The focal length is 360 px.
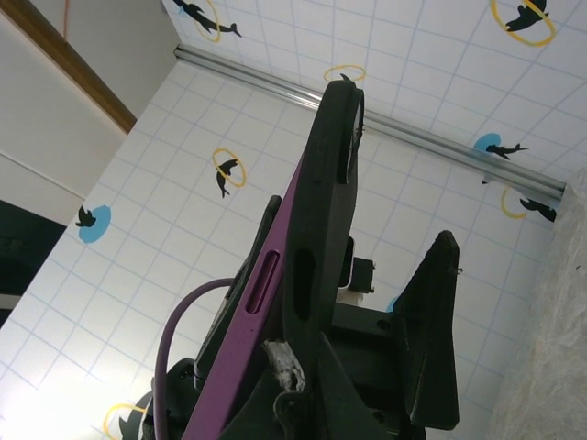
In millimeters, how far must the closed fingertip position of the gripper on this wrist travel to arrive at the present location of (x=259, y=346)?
12

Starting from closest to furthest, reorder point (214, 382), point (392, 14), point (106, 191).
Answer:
point (214, 382)
point (392, 14)
point (106, 191)

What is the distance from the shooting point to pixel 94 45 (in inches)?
69.33

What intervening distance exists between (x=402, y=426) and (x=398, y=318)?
0.169 feet

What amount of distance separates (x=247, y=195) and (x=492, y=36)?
21.17 inches

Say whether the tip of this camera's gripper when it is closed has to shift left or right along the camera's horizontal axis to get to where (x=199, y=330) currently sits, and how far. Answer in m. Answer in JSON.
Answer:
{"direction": "left", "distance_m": 0.201}

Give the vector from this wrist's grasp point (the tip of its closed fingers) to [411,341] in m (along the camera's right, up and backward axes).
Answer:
(0.051, -0.021, -0.071)

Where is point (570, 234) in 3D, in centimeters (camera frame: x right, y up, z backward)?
(46.1, -2.3, -59.7)

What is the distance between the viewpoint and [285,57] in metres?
0.781

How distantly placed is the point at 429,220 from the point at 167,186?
592 millimetres

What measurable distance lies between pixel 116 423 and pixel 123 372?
92 millimetres

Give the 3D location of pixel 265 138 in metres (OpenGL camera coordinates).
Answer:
(-0.074, 0.192, -0.847)

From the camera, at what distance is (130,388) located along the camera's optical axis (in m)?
0.709

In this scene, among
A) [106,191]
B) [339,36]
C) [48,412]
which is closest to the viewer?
[339,36]

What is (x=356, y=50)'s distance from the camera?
0.670 metres

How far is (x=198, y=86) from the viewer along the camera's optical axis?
0.899 metres

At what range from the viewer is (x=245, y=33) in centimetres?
76.9

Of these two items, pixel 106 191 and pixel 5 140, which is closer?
pixel 106 191

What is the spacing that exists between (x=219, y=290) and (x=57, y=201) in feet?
5.723

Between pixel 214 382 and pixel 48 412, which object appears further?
pixel 48 412

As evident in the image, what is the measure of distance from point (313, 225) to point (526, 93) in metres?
0.655

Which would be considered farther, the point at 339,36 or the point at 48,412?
the point at 48,412

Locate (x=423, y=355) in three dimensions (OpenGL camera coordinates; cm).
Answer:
(5.2, -5.5, -14.7)

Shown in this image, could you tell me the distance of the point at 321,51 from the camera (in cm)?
71.5

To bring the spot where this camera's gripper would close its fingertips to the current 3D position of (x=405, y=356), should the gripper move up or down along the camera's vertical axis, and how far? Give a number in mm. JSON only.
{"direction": "down", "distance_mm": 30}

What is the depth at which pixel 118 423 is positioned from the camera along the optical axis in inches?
27.25

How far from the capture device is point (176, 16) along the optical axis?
822 millimetres
